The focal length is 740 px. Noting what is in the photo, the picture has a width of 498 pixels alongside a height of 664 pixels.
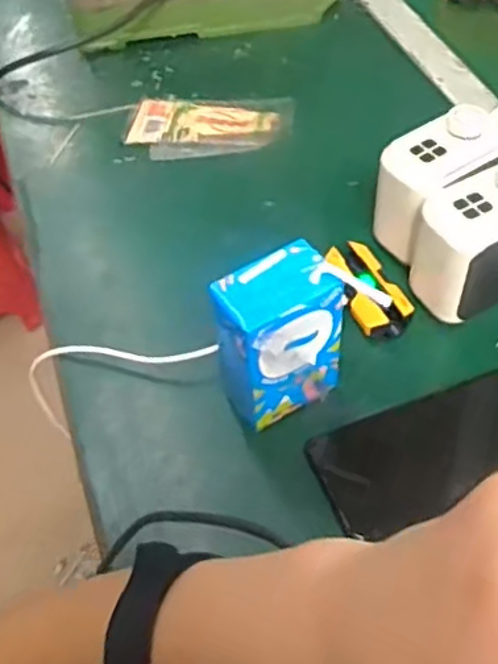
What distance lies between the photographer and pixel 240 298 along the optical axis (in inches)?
16.02

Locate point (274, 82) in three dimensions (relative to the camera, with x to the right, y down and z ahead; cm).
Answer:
(2.5, -24.1, 71.4)

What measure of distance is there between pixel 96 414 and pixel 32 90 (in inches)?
15.00

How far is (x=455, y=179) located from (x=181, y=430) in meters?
0.241

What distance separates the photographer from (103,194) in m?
0.623

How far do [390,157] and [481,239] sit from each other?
0.093 metres

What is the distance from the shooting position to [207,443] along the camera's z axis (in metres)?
0.476

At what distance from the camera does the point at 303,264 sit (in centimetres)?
41.7

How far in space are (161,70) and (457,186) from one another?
38.2cm

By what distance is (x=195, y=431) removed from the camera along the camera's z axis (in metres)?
0.481

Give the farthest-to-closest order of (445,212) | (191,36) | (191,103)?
(191,36) → (191,103) → (445,212)

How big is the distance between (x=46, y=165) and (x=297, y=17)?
322 mm

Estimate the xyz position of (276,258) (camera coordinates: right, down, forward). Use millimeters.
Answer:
(15, -41, 419)

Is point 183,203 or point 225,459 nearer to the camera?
point 225,459

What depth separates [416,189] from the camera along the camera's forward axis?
1.590 feet

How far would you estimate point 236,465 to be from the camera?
47.0 centimetres

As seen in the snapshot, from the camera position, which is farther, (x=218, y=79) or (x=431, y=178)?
(x=218, y=79)

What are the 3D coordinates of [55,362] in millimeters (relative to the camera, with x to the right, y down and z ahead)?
(-135, 22, 523)

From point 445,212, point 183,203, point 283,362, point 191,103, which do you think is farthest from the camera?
point 191,103

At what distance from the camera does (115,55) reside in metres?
0.753

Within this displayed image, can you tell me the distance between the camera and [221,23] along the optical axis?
76.3 cm

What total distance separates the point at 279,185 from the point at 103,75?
0.241 metres
